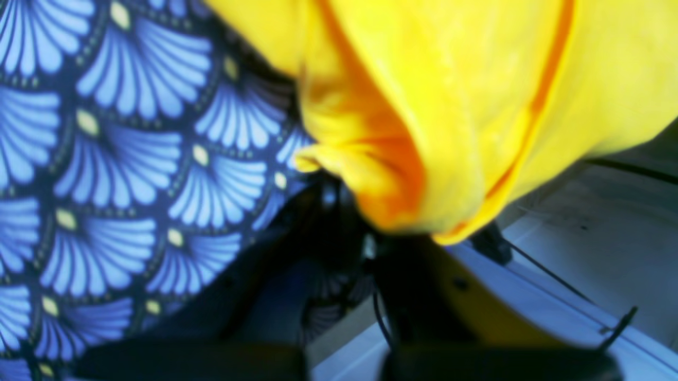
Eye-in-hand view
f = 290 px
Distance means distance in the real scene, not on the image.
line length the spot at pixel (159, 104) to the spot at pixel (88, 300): 6.2 centimetres
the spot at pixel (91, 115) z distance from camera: 6.8 centimetres
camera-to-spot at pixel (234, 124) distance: 8.2 centimetres
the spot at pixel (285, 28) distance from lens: 6.6 centimetres
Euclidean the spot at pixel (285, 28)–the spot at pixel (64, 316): 10.2 centimetres
